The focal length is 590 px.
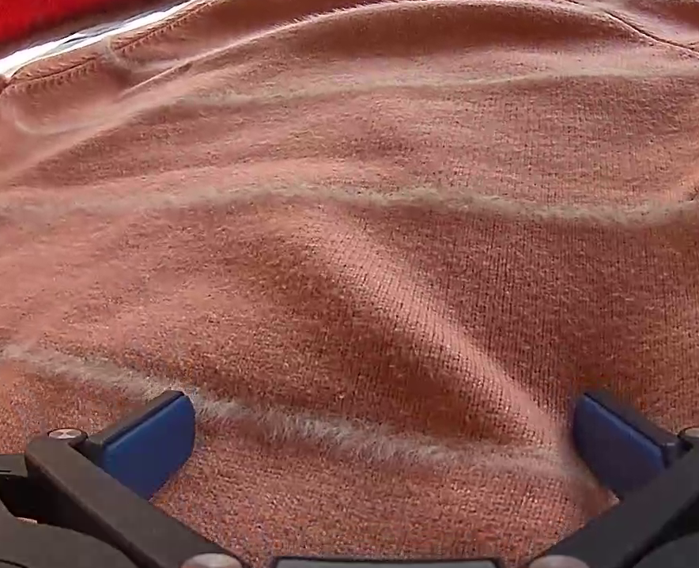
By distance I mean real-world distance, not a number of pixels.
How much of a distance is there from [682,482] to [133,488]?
3.66 inches

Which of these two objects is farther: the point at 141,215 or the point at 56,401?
the point at 141,215

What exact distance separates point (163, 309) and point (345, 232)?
0.066 meters

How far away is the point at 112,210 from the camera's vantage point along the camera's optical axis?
0.253 m

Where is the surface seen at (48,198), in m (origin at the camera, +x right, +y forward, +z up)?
(-0.160, 0.282, 0.044)

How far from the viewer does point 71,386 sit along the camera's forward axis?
17.3cm

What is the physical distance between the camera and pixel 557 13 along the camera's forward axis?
10.93 inches

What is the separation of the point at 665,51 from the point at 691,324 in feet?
0.550

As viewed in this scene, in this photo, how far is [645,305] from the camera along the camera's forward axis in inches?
5.95

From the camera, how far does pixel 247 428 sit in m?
0.153

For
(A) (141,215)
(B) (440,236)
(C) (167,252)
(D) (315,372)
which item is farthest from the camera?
(A) (141,215)

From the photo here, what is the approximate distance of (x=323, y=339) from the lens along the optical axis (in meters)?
0.164

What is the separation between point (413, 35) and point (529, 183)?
5.69 inches

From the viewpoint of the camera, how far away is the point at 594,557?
0.191ft

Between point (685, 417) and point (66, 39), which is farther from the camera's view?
point (66, 39)

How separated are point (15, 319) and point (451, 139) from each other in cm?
18.7

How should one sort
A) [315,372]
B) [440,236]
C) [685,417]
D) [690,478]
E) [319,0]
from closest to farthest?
[690,478]
[685,417]
[315,372]
[440,236]
[319,0]

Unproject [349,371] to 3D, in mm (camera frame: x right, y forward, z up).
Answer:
(0, 155, -23)

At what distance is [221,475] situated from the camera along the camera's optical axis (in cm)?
14.4

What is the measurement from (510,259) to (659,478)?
10.7cm

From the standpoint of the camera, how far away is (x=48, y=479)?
2.97 inches

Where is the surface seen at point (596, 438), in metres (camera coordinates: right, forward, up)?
(0.053, 0.116, -0.034)

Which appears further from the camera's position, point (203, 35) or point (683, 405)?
point (203, 35)
